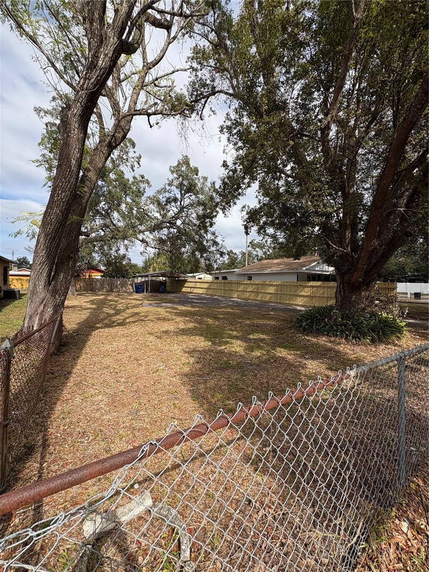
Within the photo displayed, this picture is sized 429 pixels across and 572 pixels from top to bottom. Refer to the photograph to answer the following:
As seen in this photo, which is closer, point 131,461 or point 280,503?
point 131,461

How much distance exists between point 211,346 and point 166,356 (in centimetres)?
120

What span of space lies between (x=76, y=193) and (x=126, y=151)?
1101cm

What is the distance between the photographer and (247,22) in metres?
5.92

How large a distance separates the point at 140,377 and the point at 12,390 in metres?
1.86

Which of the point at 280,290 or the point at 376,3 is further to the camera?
the point at 280,290

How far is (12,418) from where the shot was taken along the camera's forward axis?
2.36m

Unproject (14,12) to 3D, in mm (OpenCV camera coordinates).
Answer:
(-3455, -4723, 4422)

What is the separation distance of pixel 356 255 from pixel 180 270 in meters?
18.2

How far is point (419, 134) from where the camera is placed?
19.4 ft

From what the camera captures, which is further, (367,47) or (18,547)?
(367,47)

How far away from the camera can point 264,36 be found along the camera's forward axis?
5891 millimetres

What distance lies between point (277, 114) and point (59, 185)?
4986mm

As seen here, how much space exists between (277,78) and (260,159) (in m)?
1.88

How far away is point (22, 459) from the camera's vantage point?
2.30 meters

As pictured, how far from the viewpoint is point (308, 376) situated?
4.23m

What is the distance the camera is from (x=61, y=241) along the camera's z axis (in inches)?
188

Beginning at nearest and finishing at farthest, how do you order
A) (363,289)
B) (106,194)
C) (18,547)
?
(18,547) < (363,289) < (106,194)

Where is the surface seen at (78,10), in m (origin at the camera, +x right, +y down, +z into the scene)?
(-2.36, -4.79, 4.45)

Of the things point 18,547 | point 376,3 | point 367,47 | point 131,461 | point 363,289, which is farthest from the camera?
point 363,289

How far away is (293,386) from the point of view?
12.6 feet

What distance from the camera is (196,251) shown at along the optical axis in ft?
56.7

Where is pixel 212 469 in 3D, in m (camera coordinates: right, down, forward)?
(-0.02, 1.64, 2.29)
